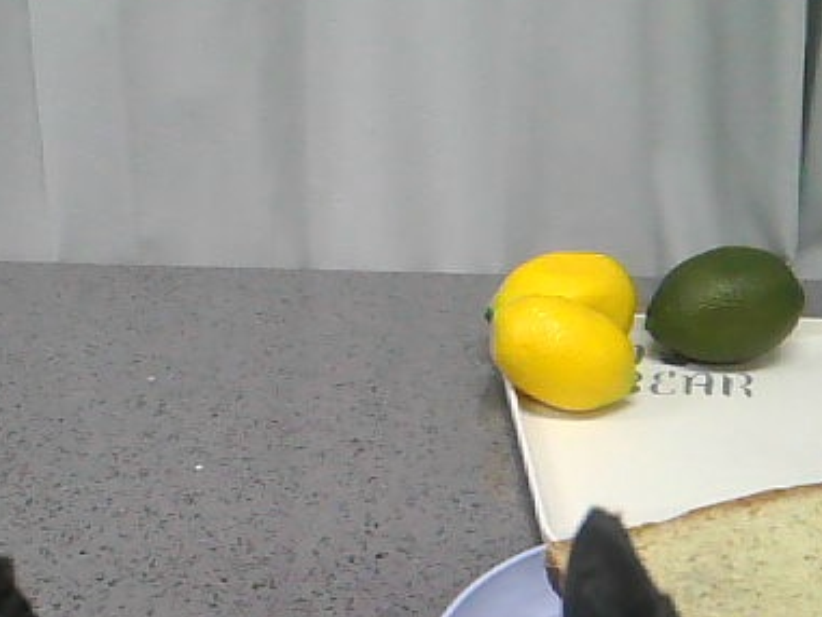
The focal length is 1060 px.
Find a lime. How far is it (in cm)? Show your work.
Position in the image: (728, 300)
Edge pixels: (725, 247), (725, 365)
Apparent span = 365 - 247 = 118 px
Real span: about 6.8 cm
Depth = focal length * real span / apparent span = 1060 * 6.8 / 118 = 61.1 cm
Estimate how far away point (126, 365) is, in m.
0.625
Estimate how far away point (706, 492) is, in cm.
50.8
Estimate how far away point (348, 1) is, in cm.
68.5
